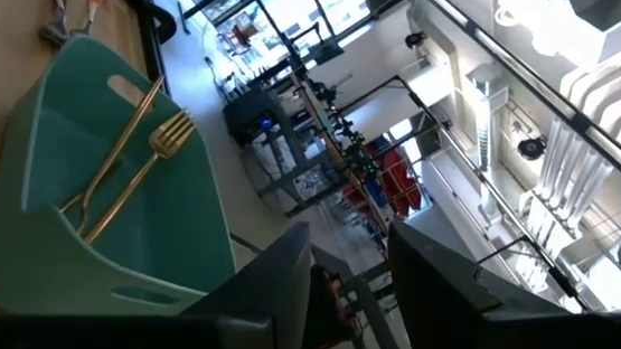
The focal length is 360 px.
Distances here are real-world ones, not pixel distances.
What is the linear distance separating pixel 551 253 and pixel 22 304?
15.119ft

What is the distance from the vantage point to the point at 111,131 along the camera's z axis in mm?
345

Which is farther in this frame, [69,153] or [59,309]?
[69,153]

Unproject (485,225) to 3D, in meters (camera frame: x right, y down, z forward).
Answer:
(2.096, 0.610, 4.295)

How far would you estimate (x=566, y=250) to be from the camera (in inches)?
140.47

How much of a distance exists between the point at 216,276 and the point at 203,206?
2.88 inches

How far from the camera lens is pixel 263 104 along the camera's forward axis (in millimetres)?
3685

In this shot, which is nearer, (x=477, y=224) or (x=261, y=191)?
(x=261, y=191)

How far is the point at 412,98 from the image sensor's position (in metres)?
4.23

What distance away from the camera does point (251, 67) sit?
412.4 cm

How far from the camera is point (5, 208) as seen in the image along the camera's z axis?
199 millimetres

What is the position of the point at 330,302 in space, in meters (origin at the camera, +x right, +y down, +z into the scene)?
(0.131, 0.825, 2.340)

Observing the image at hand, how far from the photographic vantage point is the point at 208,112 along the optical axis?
11.284 feet

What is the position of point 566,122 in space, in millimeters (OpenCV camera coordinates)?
(1816, -369, 2512)

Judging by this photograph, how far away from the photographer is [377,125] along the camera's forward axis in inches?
168.57

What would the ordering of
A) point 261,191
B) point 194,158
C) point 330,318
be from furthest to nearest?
point 261,191 → point 330,318 → point 194,158

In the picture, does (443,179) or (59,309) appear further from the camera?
(443,179)

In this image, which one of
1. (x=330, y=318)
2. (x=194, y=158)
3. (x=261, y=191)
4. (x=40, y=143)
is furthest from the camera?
(x=261, y=191)

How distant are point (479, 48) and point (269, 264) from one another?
13.741 feet

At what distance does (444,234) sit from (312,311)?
8.351ft

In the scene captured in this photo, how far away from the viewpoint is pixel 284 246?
8.6 centimetres

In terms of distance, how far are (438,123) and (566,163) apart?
5.152ft

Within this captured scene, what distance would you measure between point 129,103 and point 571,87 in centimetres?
294.2
